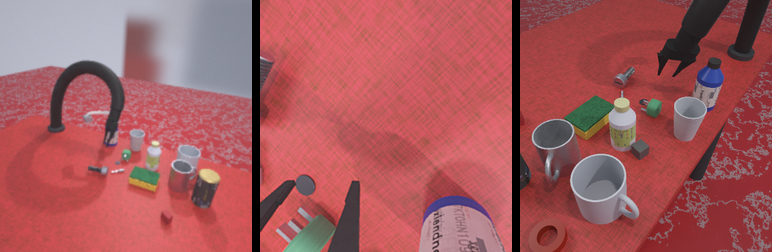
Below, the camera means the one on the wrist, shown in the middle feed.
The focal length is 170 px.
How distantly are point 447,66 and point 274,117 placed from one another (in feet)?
0.593

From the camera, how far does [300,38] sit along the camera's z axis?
0.169 metres

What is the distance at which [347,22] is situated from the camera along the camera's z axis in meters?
0.153

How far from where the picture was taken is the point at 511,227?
135 mm

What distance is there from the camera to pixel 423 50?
136 mm

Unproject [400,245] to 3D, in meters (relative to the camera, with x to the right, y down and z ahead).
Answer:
(0.016, 0.123, 0.172)

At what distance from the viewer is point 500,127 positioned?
126mm

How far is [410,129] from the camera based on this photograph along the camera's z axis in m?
0.150

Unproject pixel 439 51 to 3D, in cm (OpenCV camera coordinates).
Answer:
(4.5, -6.1, 13.2)

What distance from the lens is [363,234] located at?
0.184 m

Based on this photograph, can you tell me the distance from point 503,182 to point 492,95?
2.99 inches

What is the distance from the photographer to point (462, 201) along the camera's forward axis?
0.137 m

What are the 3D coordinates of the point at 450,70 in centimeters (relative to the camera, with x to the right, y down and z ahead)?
(5.4, -4.6, 13.2)

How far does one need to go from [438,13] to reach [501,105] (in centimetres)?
8.9

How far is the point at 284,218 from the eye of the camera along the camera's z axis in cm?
21.3
